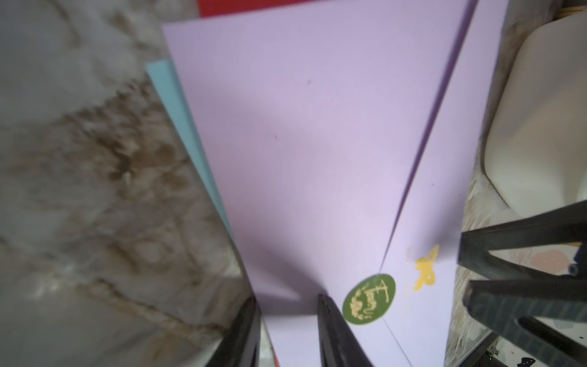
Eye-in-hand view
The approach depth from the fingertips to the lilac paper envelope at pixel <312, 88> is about 0.010 m.
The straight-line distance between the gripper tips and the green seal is 0.039 m.
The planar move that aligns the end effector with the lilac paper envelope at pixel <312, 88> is 0.007 m right and 0.085 m up.
